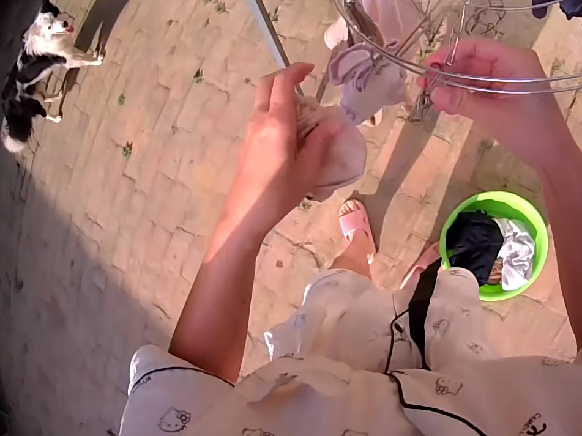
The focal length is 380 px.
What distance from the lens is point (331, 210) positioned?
1.414 meters

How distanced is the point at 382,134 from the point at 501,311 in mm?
778

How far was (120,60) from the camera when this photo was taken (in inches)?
72.10

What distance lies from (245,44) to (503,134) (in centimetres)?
151.4

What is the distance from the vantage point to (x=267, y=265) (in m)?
1.499

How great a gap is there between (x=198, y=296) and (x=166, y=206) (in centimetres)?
156.4

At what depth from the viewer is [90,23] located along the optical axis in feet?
6.312

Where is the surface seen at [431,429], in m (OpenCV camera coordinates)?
(0.077, 0.135, 0.196)

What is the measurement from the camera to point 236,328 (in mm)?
330

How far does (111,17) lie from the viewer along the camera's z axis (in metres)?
1.852

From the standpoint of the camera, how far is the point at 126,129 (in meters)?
1.797

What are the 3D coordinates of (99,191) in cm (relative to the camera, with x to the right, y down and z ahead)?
(-106.9, -10.6, 187.8)

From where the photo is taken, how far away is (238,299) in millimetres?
315

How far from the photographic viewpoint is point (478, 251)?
111.1 cm

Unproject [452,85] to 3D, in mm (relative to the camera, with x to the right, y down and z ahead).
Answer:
(110, -91, 229)
